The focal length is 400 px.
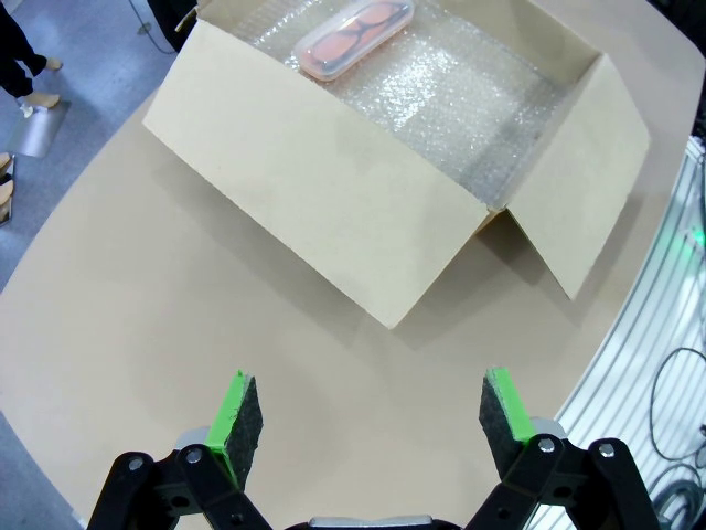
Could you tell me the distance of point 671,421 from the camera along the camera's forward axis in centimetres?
48.8

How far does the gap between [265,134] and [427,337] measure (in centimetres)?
24.1

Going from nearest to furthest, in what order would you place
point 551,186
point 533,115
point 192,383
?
1. point 551,186
2. point 192,383
3. point 533,115

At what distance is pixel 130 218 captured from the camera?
1.309 ft

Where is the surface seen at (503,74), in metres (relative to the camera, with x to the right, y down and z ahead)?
(0.181, -0.236, 0.418)

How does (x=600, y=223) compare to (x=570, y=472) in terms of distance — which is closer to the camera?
(x=570, y=472)

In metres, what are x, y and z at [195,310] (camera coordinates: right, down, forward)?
(-0.158, 0.040, 0.381)

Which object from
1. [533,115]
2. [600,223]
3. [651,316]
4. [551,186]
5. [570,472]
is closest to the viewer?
[570,472]

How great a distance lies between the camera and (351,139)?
12.31 inches

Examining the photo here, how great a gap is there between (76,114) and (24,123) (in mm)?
345

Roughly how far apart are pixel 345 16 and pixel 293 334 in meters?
0.376

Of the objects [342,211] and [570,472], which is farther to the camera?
[342,211]

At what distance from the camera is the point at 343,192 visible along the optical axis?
32.2cm

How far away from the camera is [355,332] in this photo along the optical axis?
379mm

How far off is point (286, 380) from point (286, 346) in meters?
0.033

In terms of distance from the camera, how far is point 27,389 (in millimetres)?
358

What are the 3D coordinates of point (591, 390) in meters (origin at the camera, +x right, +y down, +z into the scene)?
(0.347, 0.173, 0.490)

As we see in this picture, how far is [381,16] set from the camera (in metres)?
0.406

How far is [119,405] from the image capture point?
360 mm

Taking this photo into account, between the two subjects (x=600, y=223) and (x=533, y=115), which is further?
(x=533, y=115)

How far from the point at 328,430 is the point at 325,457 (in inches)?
1.11

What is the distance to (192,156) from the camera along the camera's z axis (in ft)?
1.174

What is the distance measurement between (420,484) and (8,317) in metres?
0.533
